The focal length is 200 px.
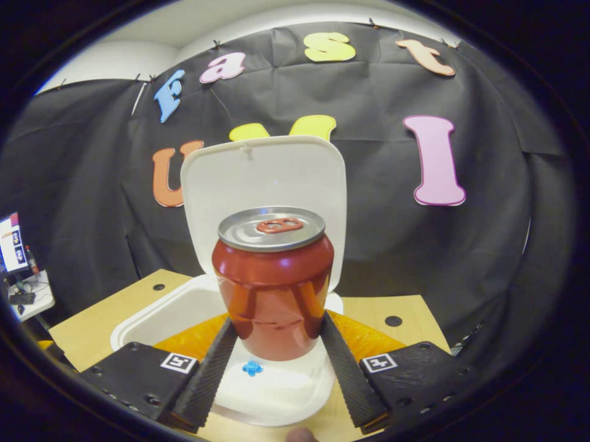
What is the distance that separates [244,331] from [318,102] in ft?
2.087

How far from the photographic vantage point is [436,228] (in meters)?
0.456

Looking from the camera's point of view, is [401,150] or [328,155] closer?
[328,155]

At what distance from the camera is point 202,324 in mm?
105

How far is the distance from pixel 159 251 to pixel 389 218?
0.988m

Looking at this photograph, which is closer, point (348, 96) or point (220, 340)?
point (220, 340)

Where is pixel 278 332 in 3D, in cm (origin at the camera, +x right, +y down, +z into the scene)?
(-0.8, 6.9, 9.2)

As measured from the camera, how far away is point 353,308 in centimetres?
54.1

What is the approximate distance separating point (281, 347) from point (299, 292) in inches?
2.23

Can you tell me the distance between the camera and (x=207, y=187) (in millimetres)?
203

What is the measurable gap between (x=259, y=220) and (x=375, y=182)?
47.1cm

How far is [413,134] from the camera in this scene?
424 mm

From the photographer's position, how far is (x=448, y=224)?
1.440ft

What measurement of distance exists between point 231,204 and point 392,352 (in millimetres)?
205

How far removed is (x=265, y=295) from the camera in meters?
0.079

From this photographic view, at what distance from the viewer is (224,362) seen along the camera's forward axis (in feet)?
0.270

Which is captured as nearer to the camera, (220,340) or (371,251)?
(220,340)

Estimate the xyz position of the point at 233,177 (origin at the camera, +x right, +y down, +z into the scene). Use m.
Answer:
(-0.064, -0.053, 0.194)

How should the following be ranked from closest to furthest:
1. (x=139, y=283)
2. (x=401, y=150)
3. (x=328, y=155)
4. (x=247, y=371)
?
(x=328, y=155)
(x=247, y=371)
(x=401, y=150)
(x=139, y=283)

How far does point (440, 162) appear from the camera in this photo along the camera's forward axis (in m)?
0.403

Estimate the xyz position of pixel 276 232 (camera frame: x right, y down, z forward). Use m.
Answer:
(-0.009, 0.006, 0.089)

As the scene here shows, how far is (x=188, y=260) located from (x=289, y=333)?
80.2cm

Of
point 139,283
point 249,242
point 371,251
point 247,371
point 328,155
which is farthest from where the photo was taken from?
point 139,283
